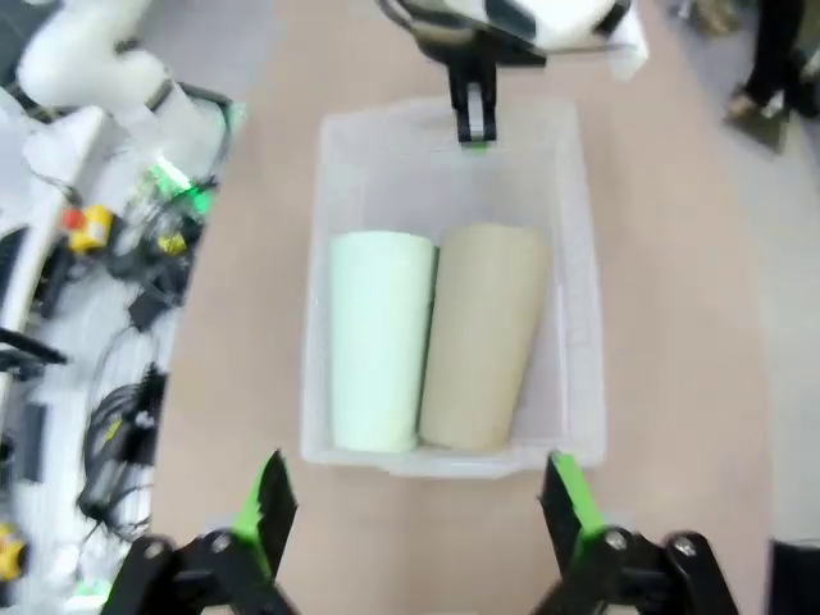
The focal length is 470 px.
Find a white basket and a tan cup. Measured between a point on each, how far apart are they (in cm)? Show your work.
White basket: at (397, 172), depth ~ 46.7 cm
Tan cup: at (493, 268), depth ~ 30.3 cm
Difference across the image ~ 13.9 cm
Depth difference = 46.7 - 30.3 = 16.4 cm
Total distance = sqrt(difference across the image**2 + depth difference**2) = sqrt(13.9**2 + 16.4**2) = 21.5 cm
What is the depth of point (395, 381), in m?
0.318
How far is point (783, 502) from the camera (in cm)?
92.1
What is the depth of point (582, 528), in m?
0.097
